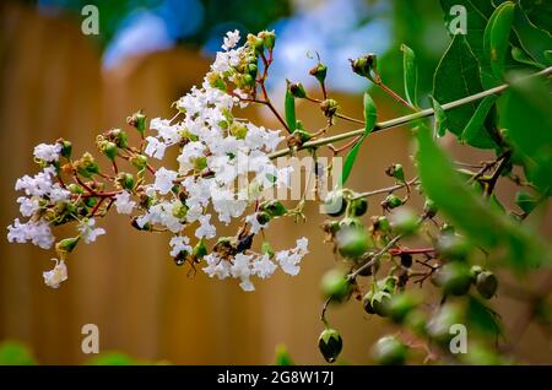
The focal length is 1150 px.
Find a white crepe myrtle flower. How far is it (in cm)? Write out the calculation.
Pixel: (31, 233)
Edge pixels: (7, 229), (54, 237)
Span in the image = sqrt((54 - 7)^2 + (237 - 229)^2) = 48 px
True span: about 2.0 cm
Distance from the camera = focal length * true span / span in the image = 1150 * 2.0 / 48 = 47.9 cm
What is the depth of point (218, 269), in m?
0.49
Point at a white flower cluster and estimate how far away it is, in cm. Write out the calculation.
Pixel: (182, 190)
Edge pixels: (10, 229), (282, 139)
Span in the image = sqrt((282 - 10)^2 + (229 - 139)^2) = 287 px
True span: about 12.2 cm
Distance from the camera = focal length * true span / span in the image = 1150 * 12.2 / 287 = 48.9 cm
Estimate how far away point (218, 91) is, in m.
0.50
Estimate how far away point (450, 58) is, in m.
0.52
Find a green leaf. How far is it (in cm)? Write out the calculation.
Pixel: (458, 82)
Edge pixels: (456, 134), (458, 34)
Span in the image = sqrt((458 - 456)^2 + (134 - 34)^2) = 100 px
True span: about 4.5 cm
Distance from the camera = focal length * true span / span in the image = 1150 * 4.5 / 100 = 51.8 cm
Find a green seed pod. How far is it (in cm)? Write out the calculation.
Pixel: (454, 279)
Edge pixels: (436, 272), (470, 285)
Span in the image = sqrt((470 - 436)^2 + (285 - 272)^2) = 36 px
True span: about 1.4 cm
Distance from the camera = focal length * true span / span in the image = 1150 * 1.4 / 36 = 44.7 cm
